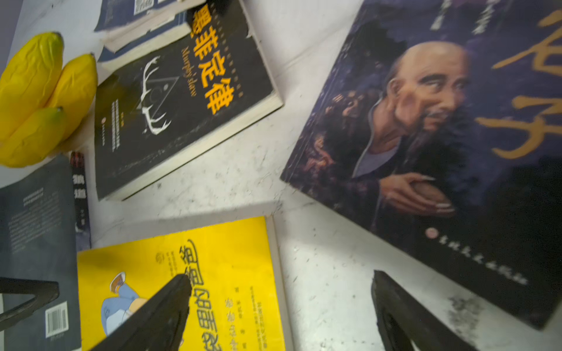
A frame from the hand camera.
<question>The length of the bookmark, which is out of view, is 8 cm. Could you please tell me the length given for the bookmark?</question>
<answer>8 cm</answer>
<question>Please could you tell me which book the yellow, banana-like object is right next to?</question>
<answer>The black book with antlers</answer>
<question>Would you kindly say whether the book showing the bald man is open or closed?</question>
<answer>The book showing the bald man is closed.</answer>
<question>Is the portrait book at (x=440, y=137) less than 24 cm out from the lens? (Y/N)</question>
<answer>Y</answer>
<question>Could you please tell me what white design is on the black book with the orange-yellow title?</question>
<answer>A pair of antlers</answer>
